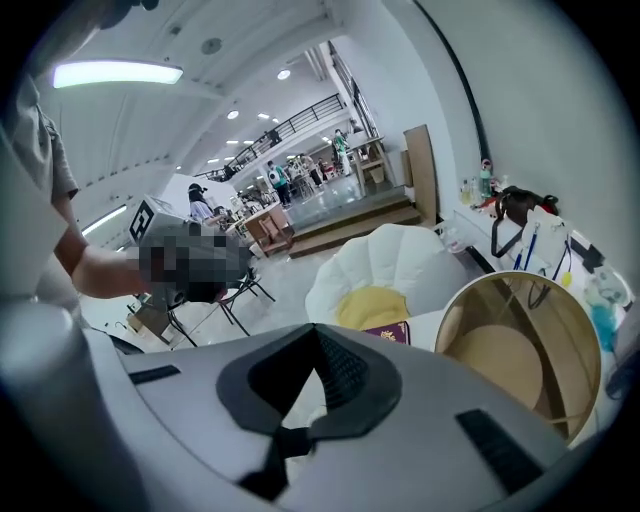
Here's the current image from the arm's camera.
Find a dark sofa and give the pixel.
I don't see a dark sofa.

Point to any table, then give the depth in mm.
x=425, y=327, 491 mm

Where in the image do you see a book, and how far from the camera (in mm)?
x=389, y=333, 538 mm

